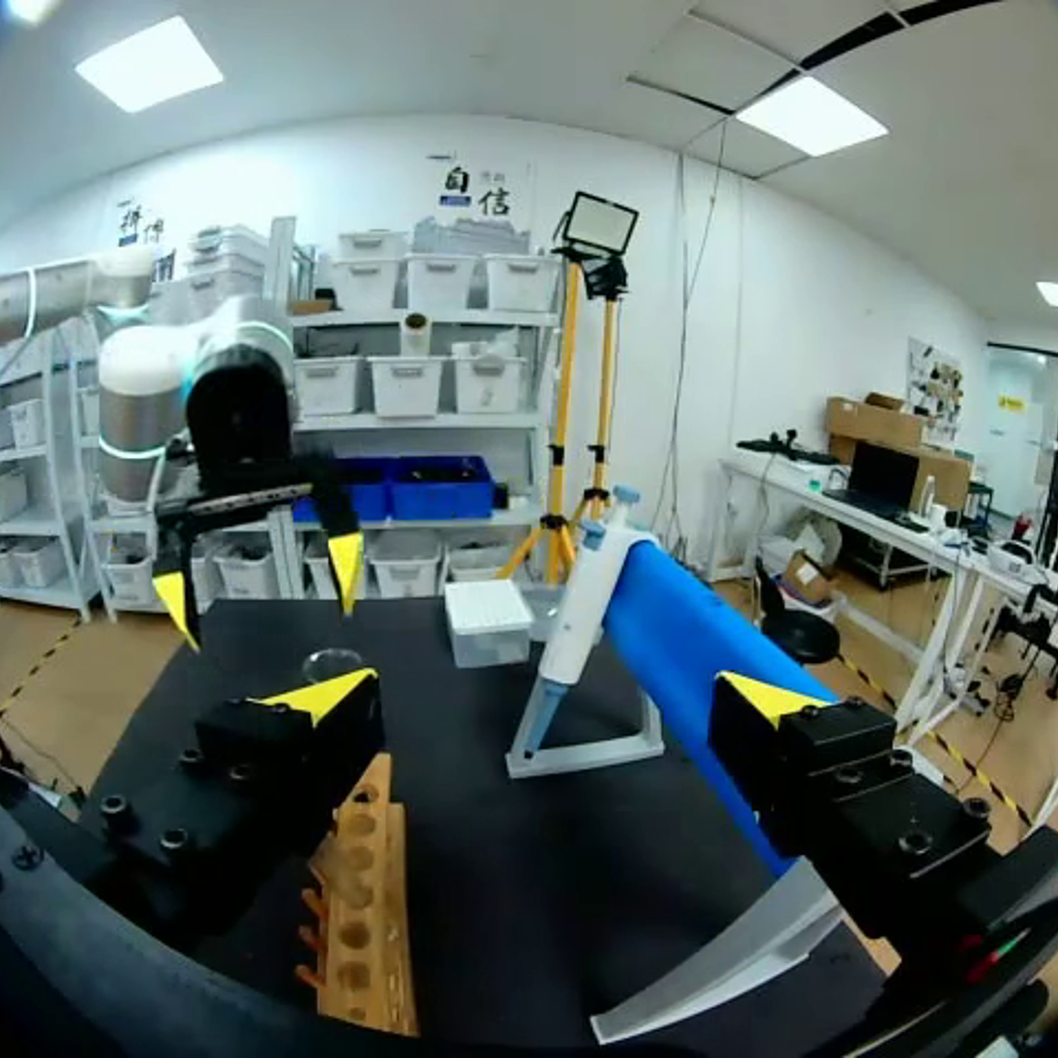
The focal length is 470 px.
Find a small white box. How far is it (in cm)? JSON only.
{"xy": [490, 620], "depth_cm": 58.8}
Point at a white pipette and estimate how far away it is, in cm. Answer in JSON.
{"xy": [576, 624], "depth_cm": 30.8}
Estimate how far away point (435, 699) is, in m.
0.516
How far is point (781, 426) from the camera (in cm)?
281.8
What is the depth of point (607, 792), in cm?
39.2
